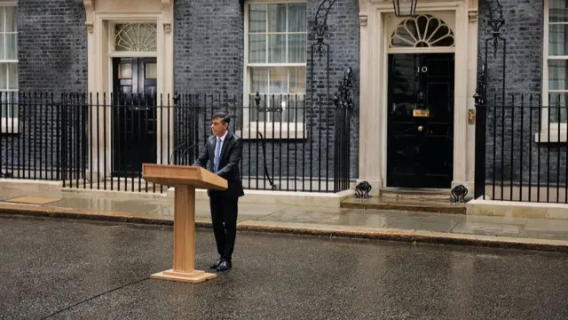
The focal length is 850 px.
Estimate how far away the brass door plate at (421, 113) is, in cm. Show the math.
Endpoints: (412, 113), (429, 113)
Actual span ≈ 30.3 cm
Span in the image = 429 - 412 = 17 px
Distance from the camera = focal length × actual span / span in the image = 850 × 30.3 / 17 = 1515.0 cm
